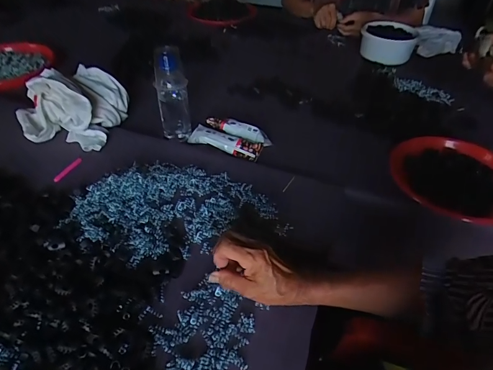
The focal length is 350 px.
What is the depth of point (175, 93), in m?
0.654
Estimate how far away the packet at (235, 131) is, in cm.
71.6
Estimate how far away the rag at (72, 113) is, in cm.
69.6
